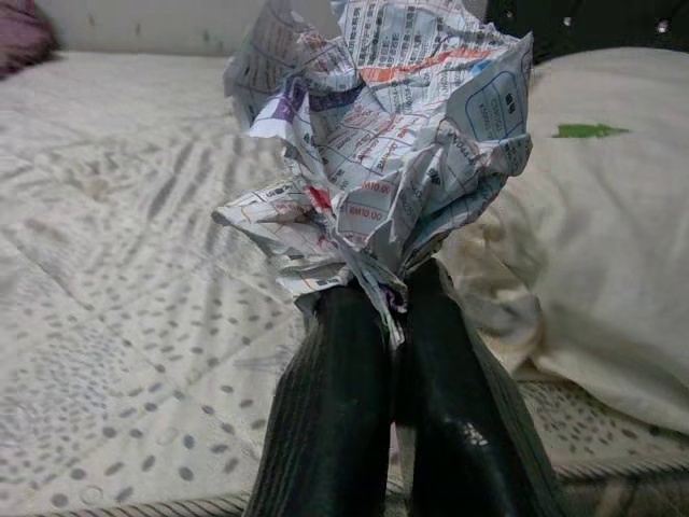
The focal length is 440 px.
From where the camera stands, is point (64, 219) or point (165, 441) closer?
point (165, 441)

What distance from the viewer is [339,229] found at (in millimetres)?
77

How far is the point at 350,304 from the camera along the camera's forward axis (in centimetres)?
7.1

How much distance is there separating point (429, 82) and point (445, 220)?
0.045 m

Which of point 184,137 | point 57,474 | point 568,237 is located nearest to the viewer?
point 57,474

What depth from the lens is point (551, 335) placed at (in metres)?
0.270

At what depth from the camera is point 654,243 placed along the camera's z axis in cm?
24.6

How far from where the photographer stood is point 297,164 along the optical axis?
3.74 inches

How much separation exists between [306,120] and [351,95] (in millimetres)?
24

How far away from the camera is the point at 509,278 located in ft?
0.920

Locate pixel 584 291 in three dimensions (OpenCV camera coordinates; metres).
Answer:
(0.138, 0.021, 0.255)

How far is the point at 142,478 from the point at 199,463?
0.027 meters

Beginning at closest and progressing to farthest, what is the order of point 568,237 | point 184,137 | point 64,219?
point 568,237, point 64,219, point 184,137

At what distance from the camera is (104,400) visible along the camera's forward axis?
255 mm

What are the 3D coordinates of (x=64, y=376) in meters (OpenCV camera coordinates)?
(-0.172, 0.074, 0.269)

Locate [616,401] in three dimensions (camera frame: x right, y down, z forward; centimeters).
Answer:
(16.0, 8.6, 26.0)

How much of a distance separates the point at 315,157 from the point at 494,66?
45mm

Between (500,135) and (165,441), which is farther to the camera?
(165,441)

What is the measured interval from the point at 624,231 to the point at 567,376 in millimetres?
92

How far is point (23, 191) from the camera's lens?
49.4 centimetres

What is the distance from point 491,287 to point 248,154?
1.431ft

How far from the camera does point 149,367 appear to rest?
0.911ft

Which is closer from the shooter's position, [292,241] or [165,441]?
[292,241]
